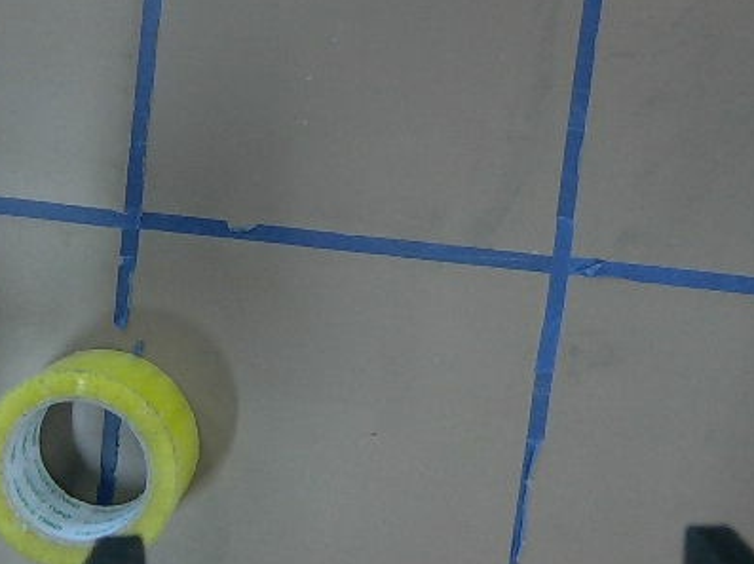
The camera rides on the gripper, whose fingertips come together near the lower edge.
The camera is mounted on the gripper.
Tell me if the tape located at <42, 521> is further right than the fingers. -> no
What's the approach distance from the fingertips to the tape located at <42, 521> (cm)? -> Around 30.3cm forward.
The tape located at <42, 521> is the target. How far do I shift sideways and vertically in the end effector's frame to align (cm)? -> Shift 17.8cm left and 13.0cm down.
